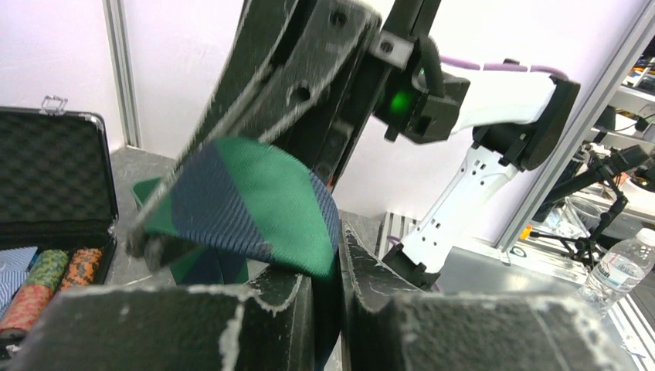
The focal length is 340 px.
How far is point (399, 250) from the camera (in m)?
0.520
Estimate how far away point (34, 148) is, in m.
0.494
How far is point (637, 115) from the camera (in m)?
0.750
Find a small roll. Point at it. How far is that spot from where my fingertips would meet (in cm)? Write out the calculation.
Where the fingertips would meet: pixel (328, 228), depth ≈ 14.9 cm
Small roll: pixel (85, 262), depth ≈ 51.9 cm
Forward = object depth - fingertip depth = 51.9 - 14.9 = 37.0 cm
Right of the fingertips ≈ -38.6 cm
Down from the fingertips ≈ 10.0 cm
Total distance = sqrt(forward^2 + right^2 + down^2) = sqrt(37.0^2 + (-38.6)^2 + 10.0^2) = 54.4 cm
